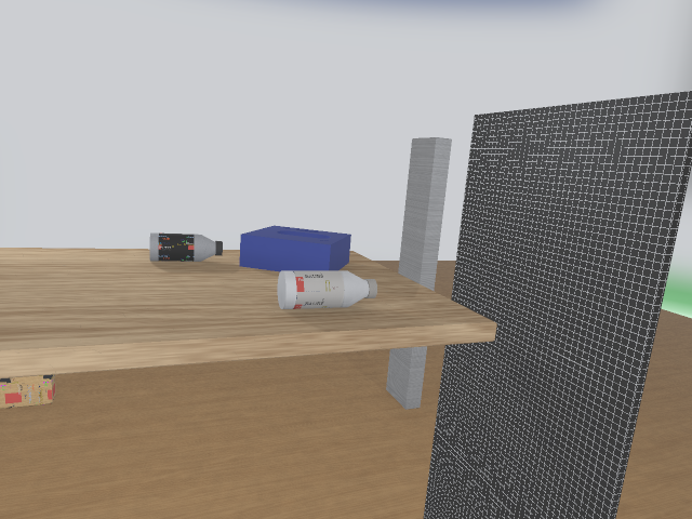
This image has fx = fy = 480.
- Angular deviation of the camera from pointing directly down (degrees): 79
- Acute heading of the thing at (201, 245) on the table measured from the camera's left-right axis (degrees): 18
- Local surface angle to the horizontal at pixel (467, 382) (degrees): 90
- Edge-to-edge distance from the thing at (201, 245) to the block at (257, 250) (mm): 40
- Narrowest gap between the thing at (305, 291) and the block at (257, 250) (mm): 150
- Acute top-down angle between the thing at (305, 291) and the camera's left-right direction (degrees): 20
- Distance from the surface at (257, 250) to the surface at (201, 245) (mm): 108
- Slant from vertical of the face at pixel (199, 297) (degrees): 90
